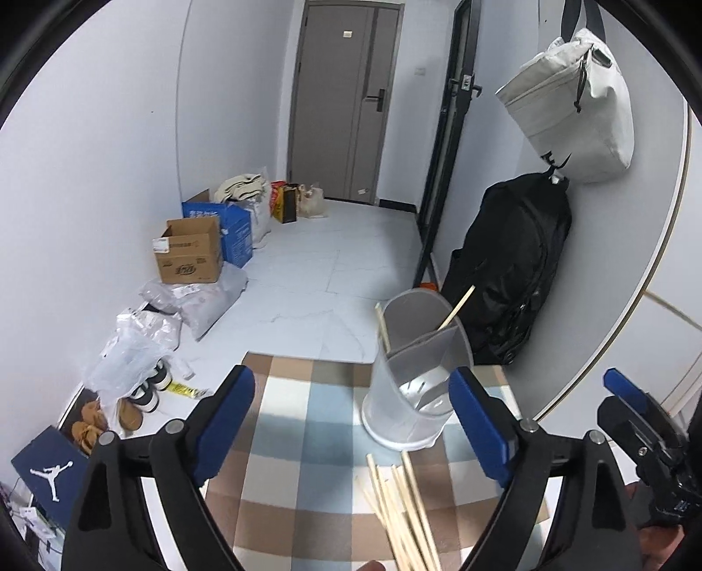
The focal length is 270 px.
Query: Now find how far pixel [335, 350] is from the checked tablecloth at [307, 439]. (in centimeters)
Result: 68.0 cm
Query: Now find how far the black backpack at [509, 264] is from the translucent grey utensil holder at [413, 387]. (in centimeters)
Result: 27.3 cm
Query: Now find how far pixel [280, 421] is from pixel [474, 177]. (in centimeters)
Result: 108.7 cm
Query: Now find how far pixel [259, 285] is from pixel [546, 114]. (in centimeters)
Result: 123.4 cm
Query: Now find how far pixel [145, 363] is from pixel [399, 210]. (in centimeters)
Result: 230.5 cm
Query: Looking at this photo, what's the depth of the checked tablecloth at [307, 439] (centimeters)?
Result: 30.5 cm
